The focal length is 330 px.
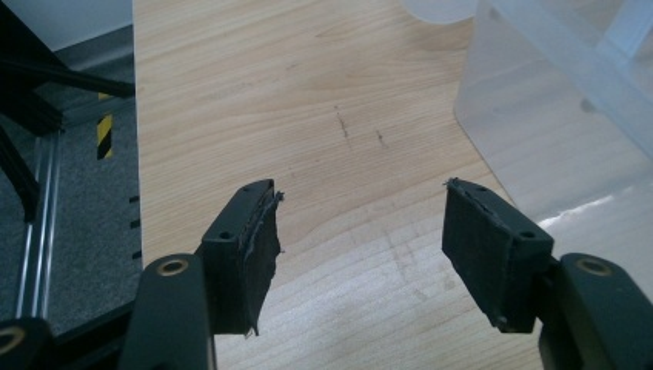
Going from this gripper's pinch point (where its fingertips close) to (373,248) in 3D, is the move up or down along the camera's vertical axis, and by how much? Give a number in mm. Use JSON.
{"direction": "down", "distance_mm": 31}

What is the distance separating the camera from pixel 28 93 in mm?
1047

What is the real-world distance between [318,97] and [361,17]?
0.308 ft

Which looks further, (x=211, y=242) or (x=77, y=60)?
(x=77, y=60)

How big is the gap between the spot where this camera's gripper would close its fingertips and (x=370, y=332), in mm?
91

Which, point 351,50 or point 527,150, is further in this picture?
point 351,50

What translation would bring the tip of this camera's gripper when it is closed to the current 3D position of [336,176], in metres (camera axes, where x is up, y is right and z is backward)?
(0.011, -0.004, -0.103)

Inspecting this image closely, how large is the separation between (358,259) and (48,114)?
133.2cm

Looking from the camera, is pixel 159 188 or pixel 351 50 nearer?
pixel 159 188

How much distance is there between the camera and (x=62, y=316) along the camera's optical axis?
2.714 ft

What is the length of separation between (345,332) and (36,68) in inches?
49.96

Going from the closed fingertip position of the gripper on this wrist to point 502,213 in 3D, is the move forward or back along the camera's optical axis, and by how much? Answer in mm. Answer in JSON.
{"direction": "back", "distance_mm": 32}

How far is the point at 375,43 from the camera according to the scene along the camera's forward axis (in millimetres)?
268

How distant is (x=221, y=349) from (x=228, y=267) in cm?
13.0

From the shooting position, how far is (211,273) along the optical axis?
0.236 ft

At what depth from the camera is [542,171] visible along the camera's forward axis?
0.523 ft

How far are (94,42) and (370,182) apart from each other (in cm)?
144.9

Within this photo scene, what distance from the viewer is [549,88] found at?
136 mm

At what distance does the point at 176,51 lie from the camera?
0.982 feet

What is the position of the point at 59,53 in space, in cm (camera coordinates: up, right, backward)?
(47.9, -97.8, -121.4)

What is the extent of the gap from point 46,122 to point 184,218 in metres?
1.227

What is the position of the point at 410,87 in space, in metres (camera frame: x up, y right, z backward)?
(0.070, 0.062, -0.242)

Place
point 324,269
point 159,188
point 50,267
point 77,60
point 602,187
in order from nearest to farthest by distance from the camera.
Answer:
point 602,187
point 324,269
point 159,188
point 50,267
point 77,60

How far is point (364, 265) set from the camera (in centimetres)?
18.6

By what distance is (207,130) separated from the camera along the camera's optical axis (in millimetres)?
250

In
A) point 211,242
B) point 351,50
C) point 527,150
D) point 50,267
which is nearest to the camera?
point 211,242

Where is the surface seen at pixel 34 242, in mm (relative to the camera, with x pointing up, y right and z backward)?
(-168, -823, -936)
